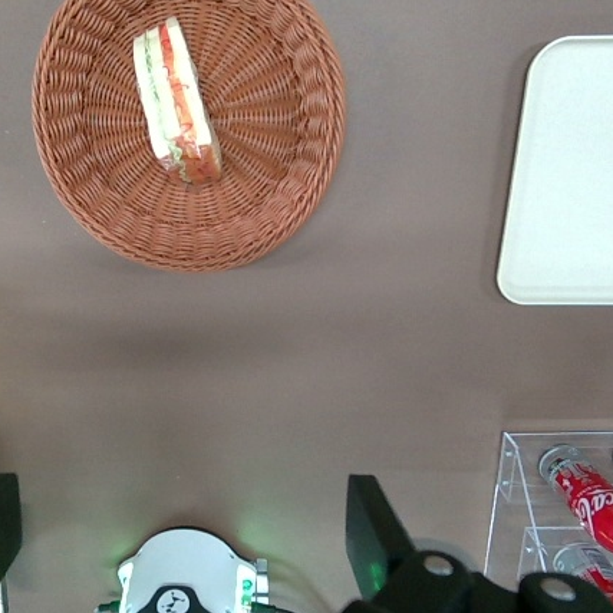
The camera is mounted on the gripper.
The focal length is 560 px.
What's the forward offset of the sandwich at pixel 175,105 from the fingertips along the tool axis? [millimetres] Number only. 336
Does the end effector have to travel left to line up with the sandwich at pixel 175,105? Yes
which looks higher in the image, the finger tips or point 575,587 The finger tips
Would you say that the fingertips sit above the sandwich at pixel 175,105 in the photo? No
